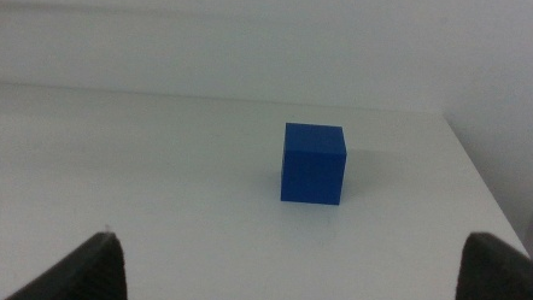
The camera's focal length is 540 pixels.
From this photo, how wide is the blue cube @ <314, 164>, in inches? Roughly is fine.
2 in, roughly.
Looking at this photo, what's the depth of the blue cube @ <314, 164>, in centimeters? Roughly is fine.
Depth: 44 cm.
